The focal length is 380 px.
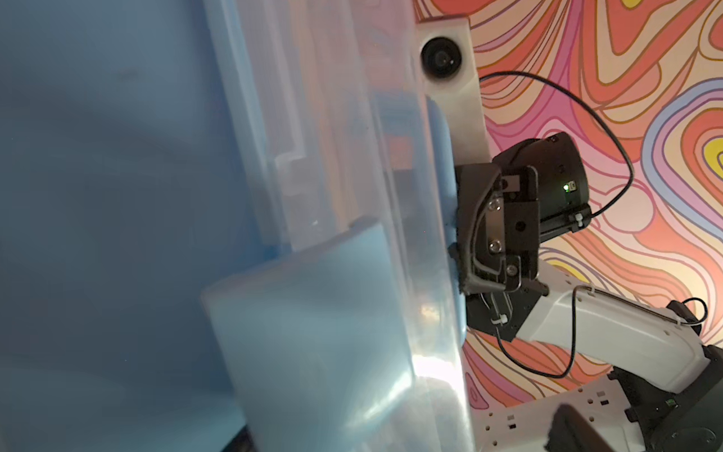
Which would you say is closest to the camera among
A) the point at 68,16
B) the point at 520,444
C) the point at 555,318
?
the point at 68,16

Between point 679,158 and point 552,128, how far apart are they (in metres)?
0.226

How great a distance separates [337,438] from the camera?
92 mm

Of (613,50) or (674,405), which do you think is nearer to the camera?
(674,405)

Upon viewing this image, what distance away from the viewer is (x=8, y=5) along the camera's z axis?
0.069 metres

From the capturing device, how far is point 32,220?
8.0cm

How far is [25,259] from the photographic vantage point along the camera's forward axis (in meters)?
0.081

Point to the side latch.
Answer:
(322, 351)

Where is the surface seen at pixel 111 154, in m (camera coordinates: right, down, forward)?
(-0.048, -0.013, 0.081)

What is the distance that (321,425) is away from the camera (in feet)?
0.294

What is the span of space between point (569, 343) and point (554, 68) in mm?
477

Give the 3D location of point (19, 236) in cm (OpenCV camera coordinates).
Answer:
(-6.3, 0.2, 8.0)

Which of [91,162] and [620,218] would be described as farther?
[620,218]

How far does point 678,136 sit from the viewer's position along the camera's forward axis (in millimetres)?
582

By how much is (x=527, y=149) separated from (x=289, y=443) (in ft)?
0.844

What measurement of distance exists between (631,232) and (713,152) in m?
0.182

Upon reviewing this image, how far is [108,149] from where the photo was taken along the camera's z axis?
0.265ft

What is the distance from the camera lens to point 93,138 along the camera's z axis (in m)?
0.079
